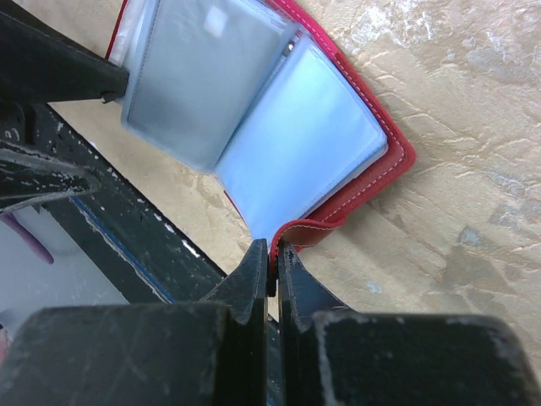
### Please identify which of the surface at [391, 318] and the surface at [17, 43] is nearest the camera.
the surface at [391, 318]

### Estimate how far from the lens the surface at [363, 278] is. Give it in cm.
17.4 cm

### Distance of the surface at [118, 149] from the lens, in cm?
25.5 cm

